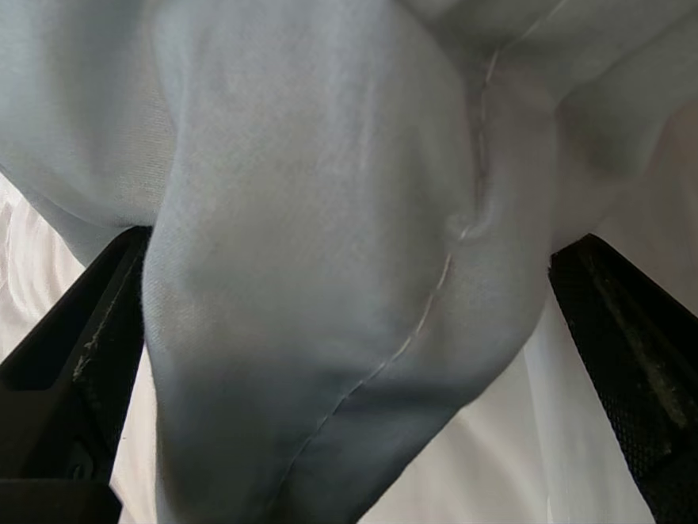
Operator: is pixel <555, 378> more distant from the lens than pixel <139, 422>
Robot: No.
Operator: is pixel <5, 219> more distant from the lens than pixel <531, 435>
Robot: Yes.
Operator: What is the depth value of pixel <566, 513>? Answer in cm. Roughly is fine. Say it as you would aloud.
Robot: Nineteen centimetres.
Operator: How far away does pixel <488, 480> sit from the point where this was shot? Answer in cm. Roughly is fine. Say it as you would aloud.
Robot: Twenty-one centimetres.
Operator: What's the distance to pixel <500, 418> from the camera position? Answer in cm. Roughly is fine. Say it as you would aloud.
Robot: Twenty-one centimetres.
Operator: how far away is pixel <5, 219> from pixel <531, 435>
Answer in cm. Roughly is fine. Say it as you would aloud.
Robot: Forty-seven centimetres.
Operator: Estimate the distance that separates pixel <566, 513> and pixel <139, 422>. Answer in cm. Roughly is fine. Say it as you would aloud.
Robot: Twenty-four centimetres.
